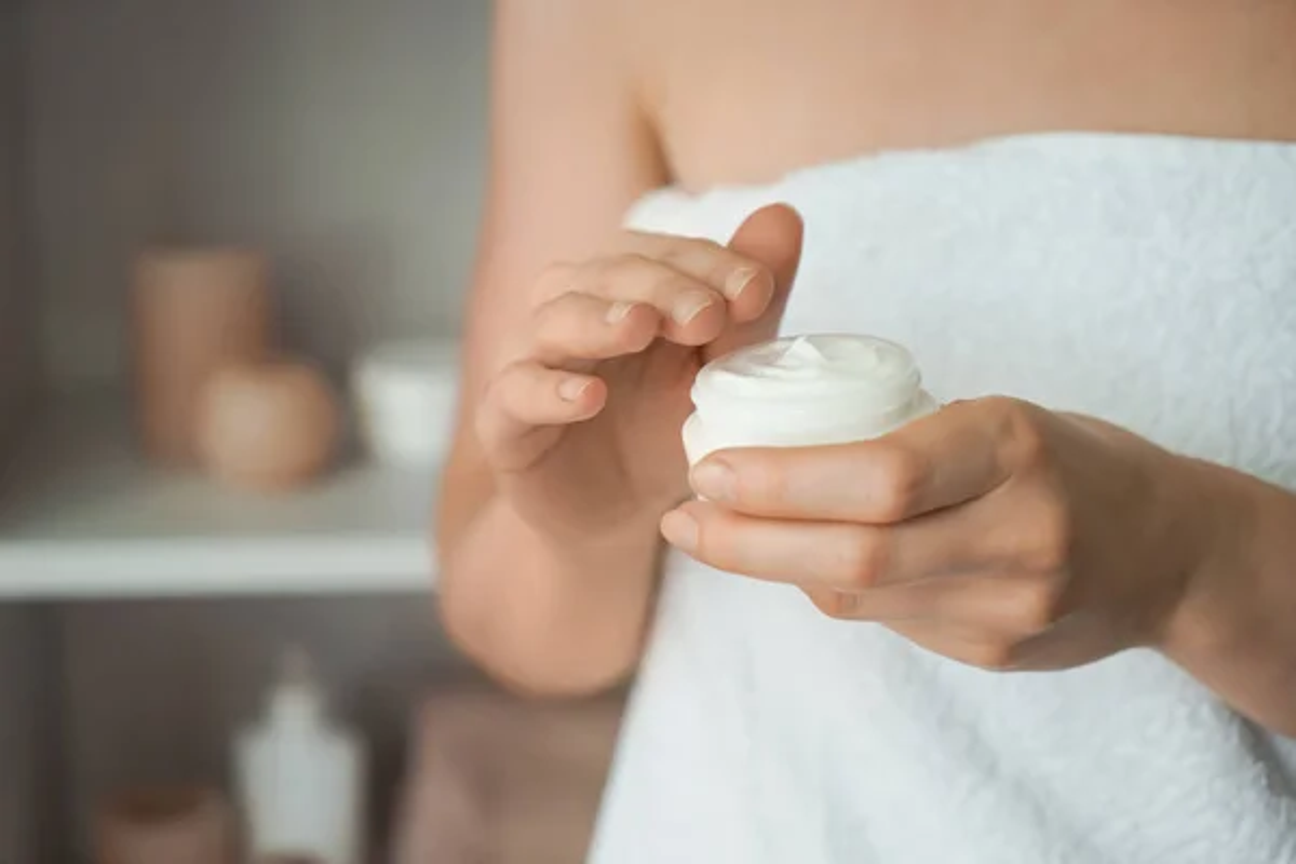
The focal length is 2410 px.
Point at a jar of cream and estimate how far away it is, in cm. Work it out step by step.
Position in the image: (804, 394)
Opposite edges: (685, 422), (921, 379)
Span in the image = √((921 - 685)² + (422 - 379)²) = 240 px
Actual span ≈ 6.2 cm
Distance = focal length · actual span / span in the image = 2410 · 6.2 / 240 = 62.3 cm
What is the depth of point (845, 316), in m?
0.794
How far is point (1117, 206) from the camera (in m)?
0.772
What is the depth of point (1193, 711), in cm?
76.5
